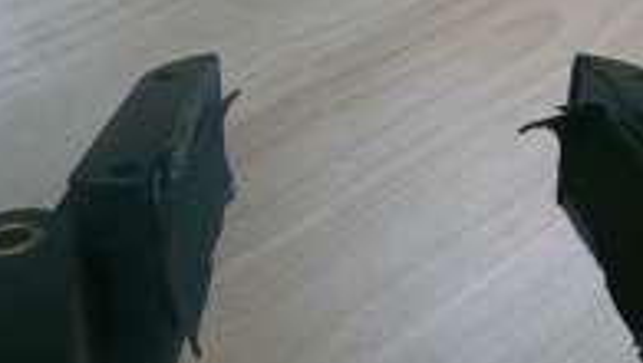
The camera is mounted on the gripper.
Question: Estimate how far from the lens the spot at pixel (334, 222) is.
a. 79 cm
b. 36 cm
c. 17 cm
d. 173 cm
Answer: c

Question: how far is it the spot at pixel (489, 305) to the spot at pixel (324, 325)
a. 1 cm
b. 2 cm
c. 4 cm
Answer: c

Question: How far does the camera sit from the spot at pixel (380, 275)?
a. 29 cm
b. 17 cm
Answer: b

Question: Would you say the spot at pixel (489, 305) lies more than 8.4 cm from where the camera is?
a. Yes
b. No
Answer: a

